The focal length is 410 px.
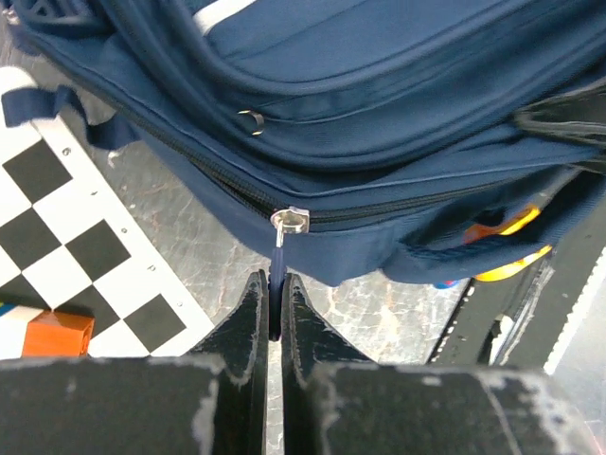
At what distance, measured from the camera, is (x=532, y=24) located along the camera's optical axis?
0.570ft

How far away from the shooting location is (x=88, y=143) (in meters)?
0.30

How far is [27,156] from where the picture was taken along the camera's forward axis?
295 mm

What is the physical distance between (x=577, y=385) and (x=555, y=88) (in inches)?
14.91

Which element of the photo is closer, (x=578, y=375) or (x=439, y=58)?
(x=439, y=58)

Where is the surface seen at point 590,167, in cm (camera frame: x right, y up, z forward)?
(10.7, 2.2, 15.7)

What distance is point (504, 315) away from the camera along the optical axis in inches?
15.97

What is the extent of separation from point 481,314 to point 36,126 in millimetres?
417

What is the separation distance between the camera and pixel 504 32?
17.6cm

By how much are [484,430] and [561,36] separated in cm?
19.5

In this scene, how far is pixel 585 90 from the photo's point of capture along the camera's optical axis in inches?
6.41

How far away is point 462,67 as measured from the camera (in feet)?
0.59

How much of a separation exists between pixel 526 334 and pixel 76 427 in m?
0.46

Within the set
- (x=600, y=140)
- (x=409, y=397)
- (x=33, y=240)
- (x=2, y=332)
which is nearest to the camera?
(x=409, y=397)

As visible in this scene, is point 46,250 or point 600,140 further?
point 46,250

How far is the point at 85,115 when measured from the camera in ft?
0.98

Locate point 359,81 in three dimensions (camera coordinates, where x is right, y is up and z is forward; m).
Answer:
(0.022, 0.058, 0.163)

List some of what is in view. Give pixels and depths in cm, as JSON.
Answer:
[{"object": "small metal slider", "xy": [289, 220], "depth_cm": 14.3}]
